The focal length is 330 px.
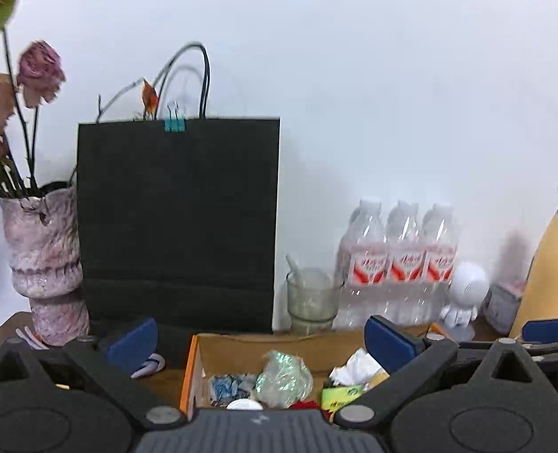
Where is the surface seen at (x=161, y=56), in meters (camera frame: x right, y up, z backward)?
(-0.168, 0.251, -0.415)

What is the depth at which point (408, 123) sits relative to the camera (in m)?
0.464

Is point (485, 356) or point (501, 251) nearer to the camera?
point (485, 356)

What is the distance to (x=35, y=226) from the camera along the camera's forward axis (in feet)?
1.140

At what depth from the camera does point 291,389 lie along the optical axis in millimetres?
335

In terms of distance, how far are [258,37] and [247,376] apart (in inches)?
18.13

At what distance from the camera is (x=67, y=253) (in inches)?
15.33

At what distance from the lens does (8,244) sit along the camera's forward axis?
13.73 inches

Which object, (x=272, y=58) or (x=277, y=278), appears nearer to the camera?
(x=272, y=58)

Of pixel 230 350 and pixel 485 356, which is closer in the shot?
pixel 485 356

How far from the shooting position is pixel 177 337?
403 mm

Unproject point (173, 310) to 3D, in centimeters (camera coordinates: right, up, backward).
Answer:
(-13.3, -10.6, -39.5)

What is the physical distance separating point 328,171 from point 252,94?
15.6cm

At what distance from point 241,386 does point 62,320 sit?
0.945 feet

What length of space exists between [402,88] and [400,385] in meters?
0.481

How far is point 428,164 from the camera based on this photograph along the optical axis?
0.482 m

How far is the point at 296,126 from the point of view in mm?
457

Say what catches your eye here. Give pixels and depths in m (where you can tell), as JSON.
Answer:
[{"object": "shiny clear wrapper", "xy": [283, 377]}, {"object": "orange-edged cardboard box", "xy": [219, 350], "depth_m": 0.385}, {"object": "black paper bag", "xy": [177, 224], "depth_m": 0.372}]
